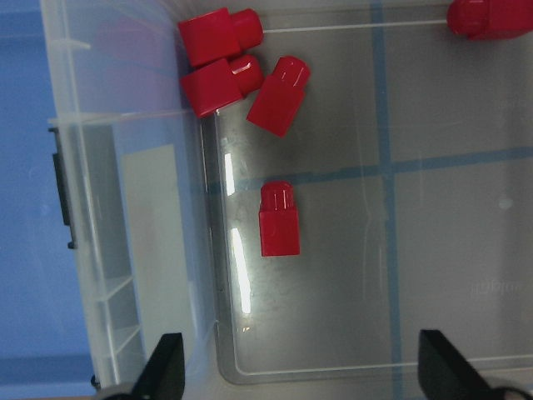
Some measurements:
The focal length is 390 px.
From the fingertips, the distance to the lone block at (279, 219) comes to 146 millimetres.
